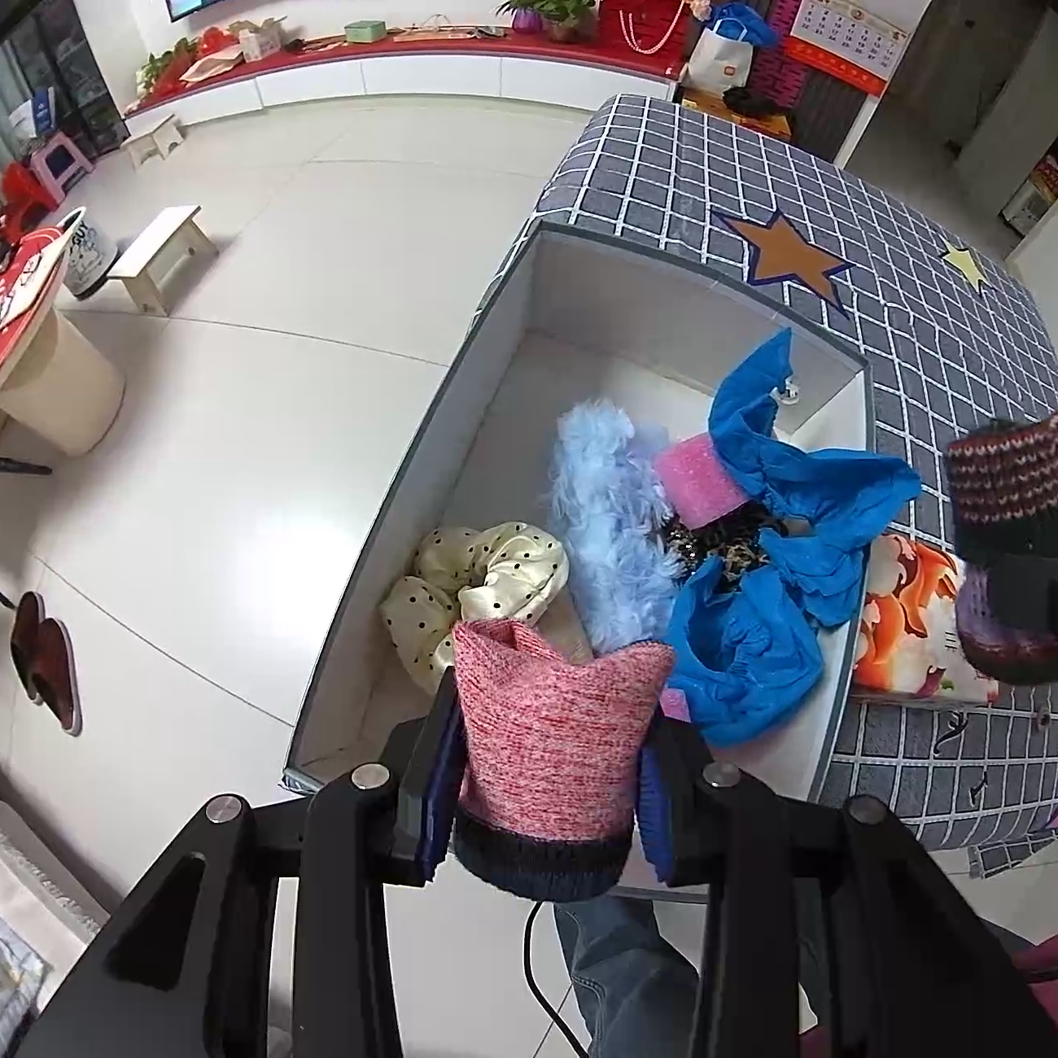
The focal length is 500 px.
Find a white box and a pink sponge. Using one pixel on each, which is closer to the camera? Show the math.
White box: at (426, 456), depth ≈ 20.0 cm
Pink sponge: at (699, 481), depth ≈ 23.4 cm
Comparison: 20.0 < 23.4
Answer: white box
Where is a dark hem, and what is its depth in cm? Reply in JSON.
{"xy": [545, 860], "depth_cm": 7.8}
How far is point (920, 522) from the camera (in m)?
0.304
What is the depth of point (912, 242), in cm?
41.1
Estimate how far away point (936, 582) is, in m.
0.223
